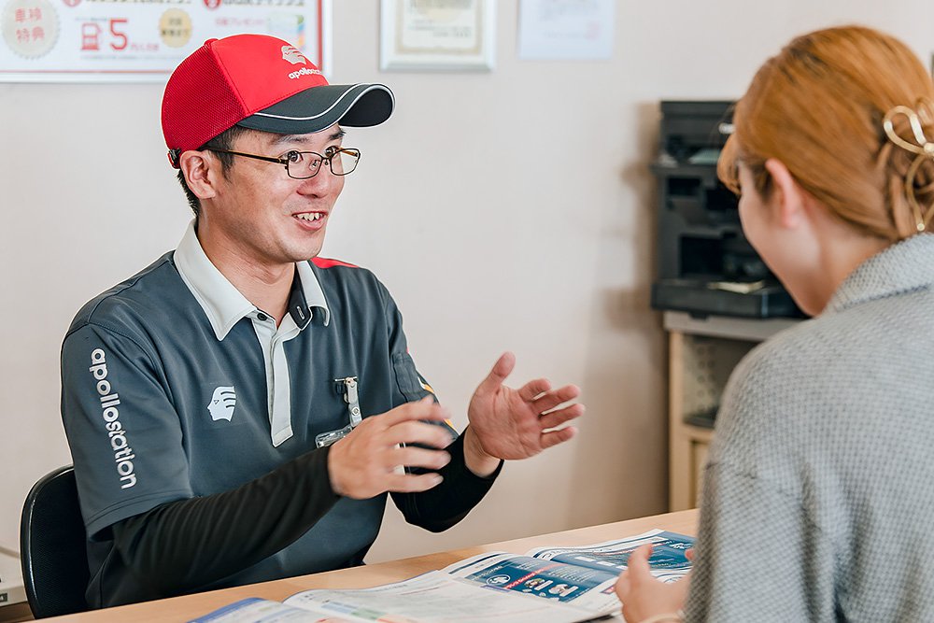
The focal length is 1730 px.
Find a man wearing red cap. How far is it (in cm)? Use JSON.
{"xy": [267, 361], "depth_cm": 191.3}
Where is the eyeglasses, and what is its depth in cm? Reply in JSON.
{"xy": [310, 162], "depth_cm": 195.3}
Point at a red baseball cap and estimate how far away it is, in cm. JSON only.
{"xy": [260, 94], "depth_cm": 190.0}
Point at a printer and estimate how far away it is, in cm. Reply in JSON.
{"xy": [705, 224], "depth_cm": 292.9}
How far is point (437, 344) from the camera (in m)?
2.81
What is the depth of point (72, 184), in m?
2.40
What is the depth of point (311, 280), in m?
1.99
